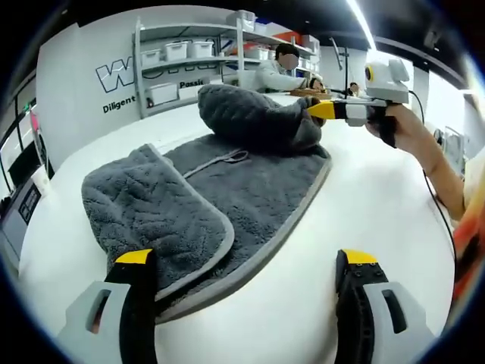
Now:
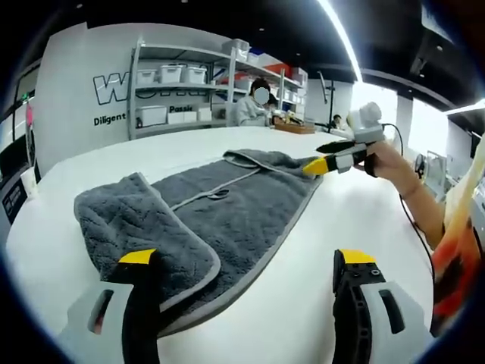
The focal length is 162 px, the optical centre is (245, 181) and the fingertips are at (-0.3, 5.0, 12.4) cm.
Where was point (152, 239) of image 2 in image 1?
[161, 212]
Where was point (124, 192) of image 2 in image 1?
[132, 164]
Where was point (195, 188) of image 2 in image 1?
[211, 153]
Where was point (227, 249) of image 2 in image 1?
[246, 214]
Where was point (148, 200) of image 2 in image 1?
[157, 170]
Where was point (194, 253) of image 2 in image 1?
[204, 225]
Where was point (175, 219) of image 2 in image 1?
[187, 187]
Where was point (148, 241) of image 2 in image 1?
[156, 216]
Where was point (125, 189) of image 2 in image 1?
[133, 162]
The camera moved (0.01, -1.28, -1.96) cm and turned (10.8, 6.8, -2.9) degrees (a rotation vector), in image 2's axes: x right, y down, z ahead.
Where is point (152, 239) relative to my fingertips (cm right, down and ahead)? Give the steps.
In image 1: (161, 212)
Lens distortion: too large to triangulate
Depth ≈ 14.0 cm
Right of the camera ≈ -9.7 cm
Down from the camera ≈ 6.0 cm
From the fingertips = (right, down, depth) - fingertips = (-9.7, 6.0, 14.0) - (-0.3, 5.0, 12.4) = (-9.4, 1.0, 1.6) cm
Would the fingertips close on that exact spot? no
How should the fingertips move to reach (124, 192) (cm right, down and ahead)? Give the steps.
In image 1: (132, 164)
Lens distortion: too large to triangulate
Depth ≈ 16.7 cm
Right of the camera ≈ -15.8 cm
Down from the camera ≈ 1.4 cm
From the fingertips = (right, down, depth) - fingertips = (-15.8, 1.4, 16.7) - (-0.3, 5.0, 12.4) = (-15.5, -3.6, 4.3) cm
Would the fingertips close on that exact spot? no
